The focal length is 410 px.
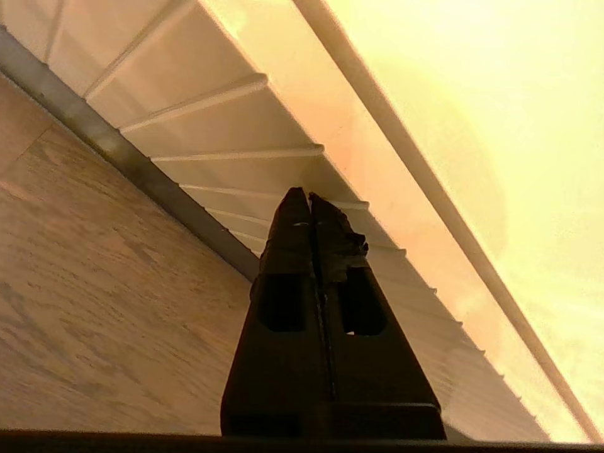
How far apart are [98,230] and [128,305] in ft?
0.332

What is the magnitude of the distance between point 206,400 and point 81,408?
168mm

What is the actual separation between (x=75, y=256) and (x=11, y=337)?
0.109 m

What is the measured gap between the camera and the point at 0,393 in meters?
0.421

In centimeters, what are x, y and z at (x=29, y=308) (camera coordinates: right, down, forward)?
(-30.4, 9.2, 42.8)

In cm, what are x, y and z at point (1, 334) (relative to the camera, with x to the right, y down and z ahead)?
(-32.8, 11.8, 41.5)

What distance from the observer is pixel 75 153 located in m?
0.437

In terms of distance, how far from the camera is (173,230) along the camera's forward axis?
51.5cm

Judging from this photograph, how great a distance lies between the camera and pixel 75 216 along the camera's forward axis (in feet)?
1.461

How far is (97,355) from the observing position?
0.477 metres

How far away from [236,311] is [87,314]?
0.657 ft

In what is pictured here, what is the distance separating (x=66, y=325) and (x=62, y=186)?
0.162m

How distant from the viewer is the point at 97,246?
46.3 cm

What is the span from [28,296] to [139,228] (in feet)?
0.462

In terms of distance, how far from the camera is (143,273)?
0.499 meters

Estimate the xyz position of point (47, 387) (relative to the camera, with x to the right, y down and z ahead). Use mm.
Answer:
(-296, 188, 448)

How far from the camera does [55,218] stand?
0.433m

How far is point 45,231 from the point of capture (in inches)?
16.90
